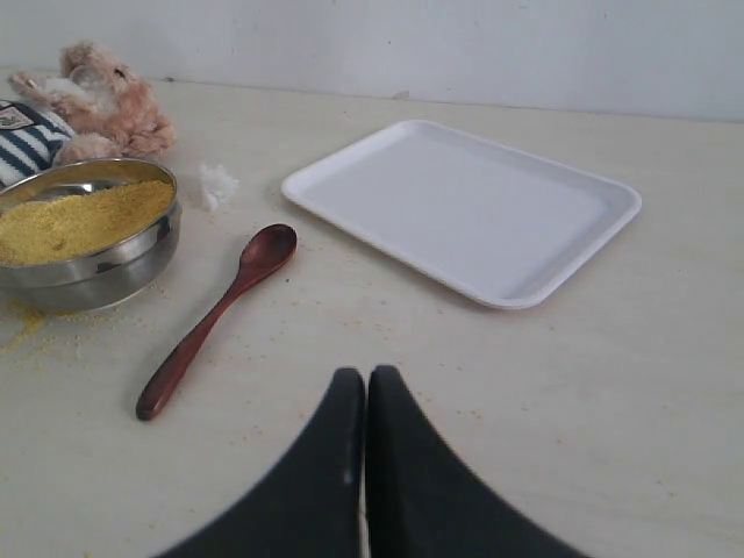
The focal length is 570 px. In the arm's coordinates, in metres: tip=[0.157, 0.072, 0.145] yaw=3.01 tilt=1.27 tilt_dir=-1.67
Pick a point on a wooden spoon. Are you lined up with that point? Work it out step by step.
Wooden spoon: at (208, 323)
Going straight down, the gripper lands: below the picture
Gap right in the picture ≈ -0.115 m
Gap up in the picture ≈ 0.193 m
Picture right, in the arm's axes = (cos(yaw), sin(yaw)) = (cos(3.01), sin(3.01)) = (-0.991, 0.131)
Picture up, in the arm's axes = (-sin(yaw), cos(yaw)) = (-0.131, -0.991)
Move = gap right × picture right + gap up × picture up = -0.115 × (-0.991, 0.131) + 0.193 × (-0.131, -0.991) = (0.089, -0.206) m
New position = tip + move = (0.157, 0.072) + (0.089, -0.206) = (0.246, -0.134) m
Distance to move = √(0.089² + (-0.206)²) = 0.224 m
Lined up (within 0.02 m)? 0.224 ≥ 0.02, so no
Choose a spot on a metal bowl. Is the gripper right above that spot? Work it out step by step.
Metal bowl: at (99, 265)
Going straight down, the gripper lands: below the picture
Gap right in the picture ≈ -0.174 m
Gap up in the picture ≈ 0.203 m
Picture right, in the arm's axes = (cos(yaw), sin(yaw)) = (cos(3.01), sin(3.01)) = (-0.991, 0.131)
Picture up, in the arm's axes = (-sin(yaw), cos(yaw)) = (-0.131, -0.991)
Move = gap right × picture right + gap up × picture up = -0.174 × (-0.991, 0.131) + 0.203 × (-0.131, -0.991) = (0.146, -0.224) m
New position = tip + move = (0.157, 0.072) + (0.146, -0.224) = (0.303, -0.152) m
Distance to move = √(0.146² + (-0.224)²) = 0.267 m
Lined up (within 0.02 m)? 0.267 ≥ 0.02, so no
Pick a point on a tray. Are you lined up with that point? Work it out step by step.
Tray: at (465, 209)
Going straight down, the gripper lands: below the picture
Gap right in the picture ≈ 0.070 m
Gap up in the picture ≈ 0.326 m
Picture right, in the arm's axes = (cos(yaw), sin(yaw)) = (cos(3.01), sin(3.01)) = (-0.991, 0.131)
Picture up, in the arm's axes = (-sin(yaw), cos(yaw)) = (-0.131, -0.991)
Move = gap right × picture right + gap up × picture up = 0.070 × (-0.991, 0.131) + 0.326 × (-0.131, -0.991) = (-0.112, -0.314) m
New position = tip + move = (0.157, 0.072) + (-0.112, -0.314) = (0.045, -0.242) m
Distance to move = √((-0.112)² + (-0.314)²) = 0.333 m
Lined up (within 0.02 m)? 0.333 ≥ 0.02, so no
